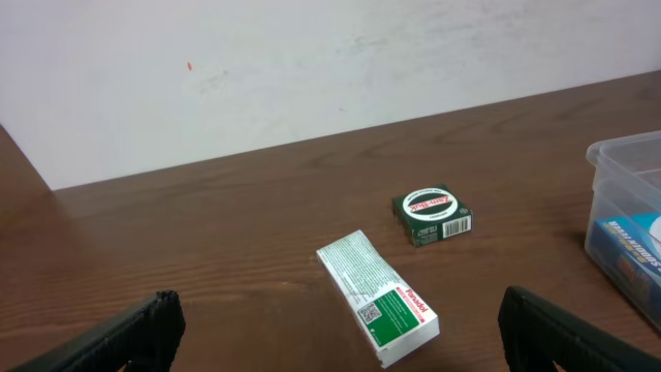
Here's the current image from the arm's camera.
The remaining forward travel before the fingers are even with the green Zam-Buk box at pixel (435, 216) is 21.7 cm.
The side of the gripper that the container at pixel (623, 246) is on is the right.
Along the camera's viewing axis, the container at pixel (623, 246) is 24.5 cm out.
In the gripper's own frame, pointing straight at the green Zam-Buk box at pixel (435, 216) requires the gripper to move down.
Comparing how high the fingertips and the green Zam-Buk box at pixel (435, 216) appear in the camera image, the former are lower.
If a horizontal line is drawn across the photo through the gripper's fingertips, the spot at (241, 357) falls below it.
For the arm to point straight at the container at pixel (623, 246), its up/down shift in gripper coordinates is 7.5 cm down.
